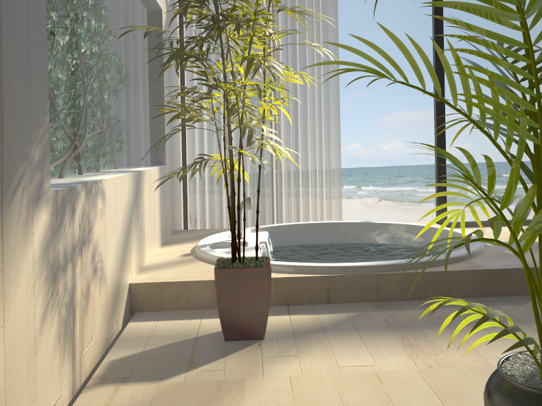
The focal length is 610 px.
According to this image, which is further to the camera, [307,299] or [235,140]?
[235,140]

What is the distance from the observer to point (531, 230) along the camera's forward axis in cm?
103

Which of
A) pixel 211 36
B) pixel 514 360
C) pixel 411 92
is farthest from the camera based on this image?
pixel 411 92

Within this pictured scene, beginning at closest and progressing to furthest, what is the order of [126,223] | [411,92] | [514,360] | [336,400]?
[514,360]
[336,400]
[126,223]
[411,92]

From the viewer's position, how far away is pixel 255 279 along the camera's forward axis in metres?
2.18

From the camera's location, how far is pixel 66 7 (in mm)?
1910

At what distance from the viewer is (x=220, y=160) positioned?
2406 mm

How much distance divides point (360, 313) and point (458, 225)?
2.64m

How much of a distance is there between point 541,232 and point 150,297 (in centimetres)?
192

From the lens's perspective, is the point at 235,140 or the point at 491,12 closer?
the point at 491,12

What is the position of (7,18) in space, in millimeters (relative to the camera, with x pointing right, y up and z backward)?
(-573, 402, -1322)

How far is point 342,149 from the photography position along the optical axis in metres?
15.1

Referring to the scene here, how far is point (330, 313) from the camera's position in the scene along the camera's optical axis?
2536 millimetres

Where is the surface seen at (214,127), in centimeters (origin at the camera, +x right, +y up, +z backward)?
(-43, 58, -467)

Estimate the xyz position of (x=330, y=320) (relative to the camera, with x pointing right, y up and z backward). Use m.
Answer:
(0.24, -0.46, -2.44)

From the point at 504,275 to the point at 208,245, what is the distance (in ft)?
5.12

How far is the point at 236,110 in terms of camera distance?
2024 mm

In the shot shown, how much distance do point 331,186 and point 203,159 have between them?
260cm

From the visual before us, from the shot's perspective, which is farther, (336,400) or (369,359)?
(369,359)

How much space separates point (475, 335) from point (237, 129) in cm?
285

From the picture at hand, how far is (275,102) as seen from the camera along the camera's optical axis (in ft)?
7.27

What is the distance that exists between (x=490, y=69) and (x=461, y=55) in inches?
30.6

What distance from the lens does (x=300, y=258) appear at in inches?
144
